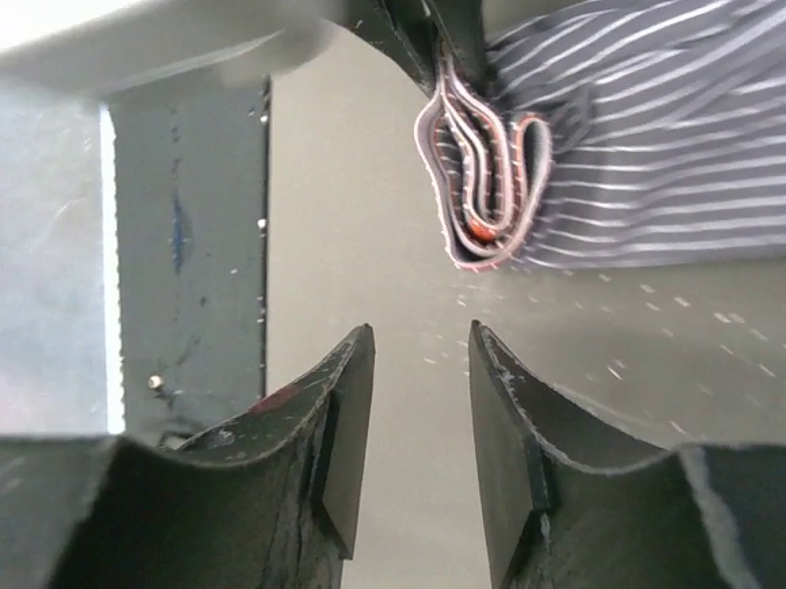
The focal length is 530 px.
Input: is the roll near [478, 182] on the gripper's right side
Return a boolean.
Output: True
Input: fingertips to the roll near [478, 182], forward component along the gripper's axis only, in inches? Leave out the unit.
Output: 2.8
